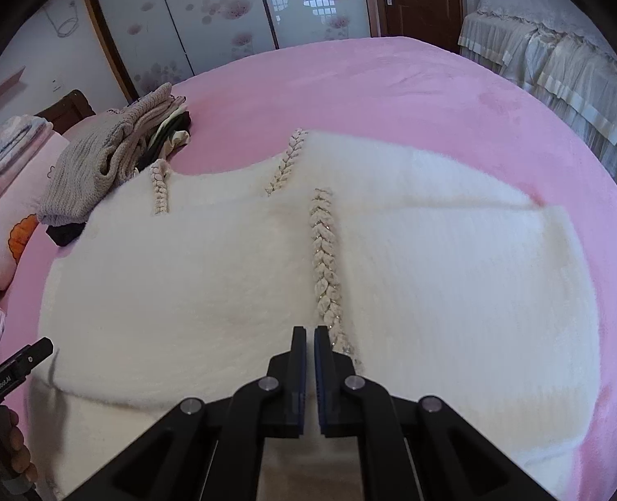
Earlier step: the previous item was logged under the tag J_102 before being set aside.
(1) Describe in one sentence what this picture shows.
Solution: A black two-fingered gripper is over a fluffy cream-white garment with braided trim on a pink-covered bed, with a pile of other clothes at the upper left.
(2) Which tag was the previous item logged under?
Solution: J_102
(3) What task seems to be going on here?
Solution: Folding clothes
(4) Tell which is farther away: the surface at (412, 94) or the surface at (379, 359).
Solution: surface at (412, 94)
(5) Check which of the large fluffy white cardigan seen at (234, 273) and the surface at (181, 100) is farther from the camera.
Solution: surface at (181, 100)
(6) Can you tell how far the surface at (285, 116) is from the camera? [inches] Number only.
Solution: 13.0
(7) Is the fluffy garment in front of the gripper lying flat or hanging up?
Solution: Lying flat
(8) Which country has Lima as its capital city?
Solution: Peru
